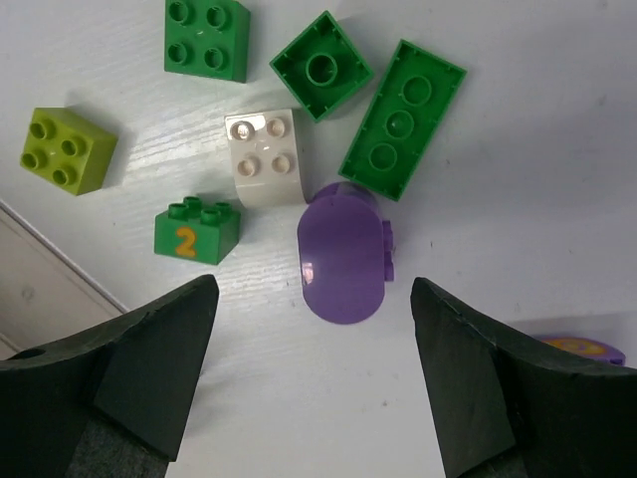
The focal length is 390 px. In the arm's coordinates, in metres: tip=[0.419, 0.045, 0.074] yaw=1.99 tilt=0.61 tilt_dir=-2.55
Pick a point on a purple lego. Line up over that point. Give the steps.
Purple lego: at (345, 239)
Going straight down, the gripper lands at: (322, 260)
Offset right in the image ≈ 0.010 m
Offset up in the image ≈ 0.011 m
Image right, in the arm's axes = (cos(yaw), sin(yaw)) = (cos(1.99), sin(1.99)) = (-0.407, 0.913)
Image up, in the arm's axes = (-sin(yaw), cos(yaw)) = (-0.913, -0.407)
Move = offset right · image right + offset up · image up = 0.010 · (-0.407, 0.913) + 0.011 · (-0.913, -0.407) = (-0.014, 0.005) m
New position = tip + move = (0.419, 0.045) + (-0.014, 0.005) = (0.405, 0.050) m
Distance to move = √((-0.014)² + 0.005²) = 0.015 m
Lined up before the move (within 0.02 m)? 0.015 < 0.02, so yes
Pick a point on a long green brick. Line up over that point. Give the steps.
Long green brick: at (416, 92)
Going straight down, the gripper lands at: (322, 260)
Offset right in the image ≈ 0.039 m
Offset up in the image ≈ 0.073 m
Image right, in the arm's axes = (cos(yaw), sin(yaw)) = (cos(1.99), sin(1.99)) = (-0.407, 0.913)
Image up, in the arm's axes = (-sin(yaw), cos(yaw)) = (-0.913, -0.407)
Move = offset right · image right + offset up · image up = 0.039 · (-0.407, 0.913) + 0.073 · (-0.913, -0.407) = (-0.083, 0.006) m
New position = tip + move = (0.419, 0.045) + (-0.083, 0.006) = (0.336, 0.051) m
Distance to move = √((-0.083)² + 0.006²) = 0.083 m
Lined up before the move (within 0.02 m)? 0.083 ≥ 0.02, so no
